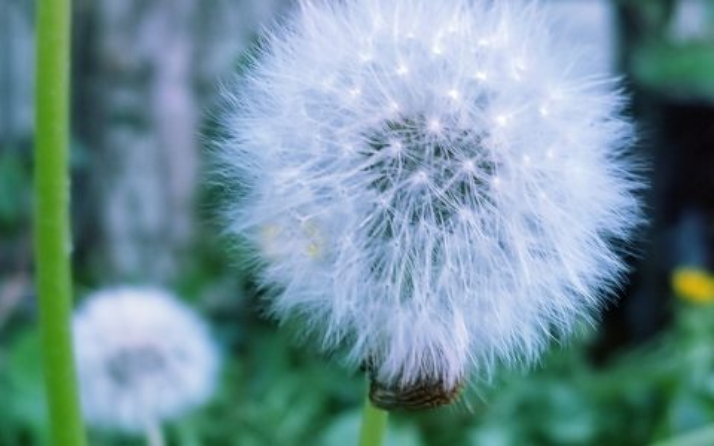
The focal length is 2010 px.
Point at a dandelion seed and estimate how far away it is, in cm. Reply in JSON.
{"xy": [140, 359], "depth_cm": 59.2}
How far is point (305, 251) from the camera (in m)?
0.396
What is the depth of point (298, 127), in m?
0.400
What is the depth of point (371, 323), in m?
0.385
